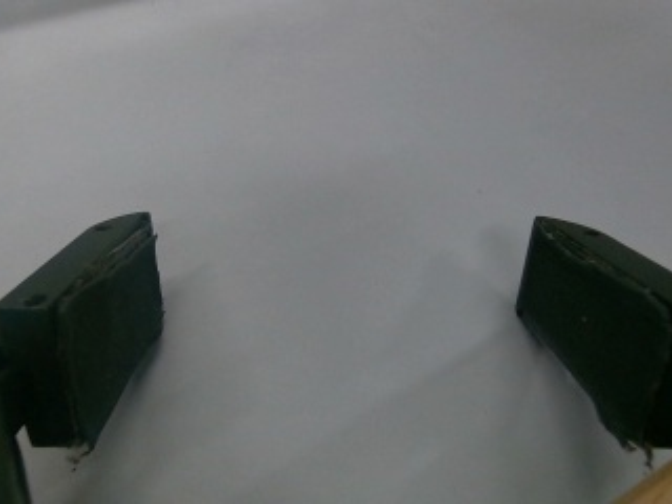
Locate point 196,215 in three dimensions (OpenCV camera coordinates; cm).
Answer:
(-3.7, -1.0, 11.8)

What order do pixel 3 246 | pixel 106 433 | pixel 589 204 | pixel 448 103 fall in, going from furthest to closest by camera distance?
pixel 448 103
pixel 589 204
pixel 3 246
pixel 106 433

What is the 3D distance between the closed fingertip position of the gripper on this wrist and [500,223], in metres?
0.042

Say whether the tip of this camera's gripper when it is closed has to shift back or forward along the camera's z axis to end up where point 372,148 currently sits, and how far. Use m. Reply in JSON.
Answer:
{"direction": "forward", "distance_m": 0.024}

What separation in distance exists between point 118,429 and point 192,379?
0.017 metres

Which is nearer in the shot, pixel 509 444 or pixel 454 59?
pixel 509 444

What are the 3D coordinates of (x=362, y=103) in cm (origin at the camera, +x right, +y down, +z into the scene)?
(0.8, -4.7, 14.7)

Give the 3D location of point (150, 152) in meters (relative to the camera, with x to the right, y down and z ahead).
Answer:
(-0.054, -0.029, 0.129)

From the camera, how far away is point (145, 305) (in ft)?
0.273

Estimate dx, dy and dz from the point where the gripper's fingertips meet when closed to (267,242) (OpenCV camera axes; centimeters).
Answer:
(-2.1, -0.4, 0.3)

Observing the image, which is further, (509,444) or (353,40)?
(353,40)

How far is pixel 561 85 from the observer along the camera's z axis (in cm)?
15.8

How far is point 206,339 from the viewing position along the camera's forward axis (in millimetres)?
99

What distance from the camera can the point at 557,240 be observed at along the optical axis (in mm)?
82

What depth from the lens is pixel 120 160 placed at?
0.126m

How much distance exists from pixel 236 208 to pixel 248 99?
45mm

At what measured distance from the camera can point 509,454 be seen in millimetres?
91

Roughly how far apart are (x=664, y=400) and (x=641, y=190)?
0.290 feet

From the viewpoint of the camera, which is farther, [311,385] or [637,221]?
[637,221]

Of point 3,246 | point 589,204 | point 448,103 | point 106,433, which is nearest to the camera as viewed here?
point 106,433

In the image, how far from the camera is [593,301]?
75mm

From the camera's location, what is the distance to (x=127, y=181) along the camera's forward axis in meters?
0.122

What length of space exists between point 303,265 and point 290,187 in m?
0.025

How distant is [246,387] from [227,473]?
1.7 cm

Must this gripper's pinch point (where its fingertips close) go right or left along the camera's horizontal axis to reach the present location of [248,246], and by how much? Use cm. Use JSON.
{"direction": "left", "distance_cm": 2.6}

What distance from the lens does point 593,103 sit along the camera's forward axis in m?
0.154

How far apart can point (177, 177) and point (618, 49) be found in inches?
6.48
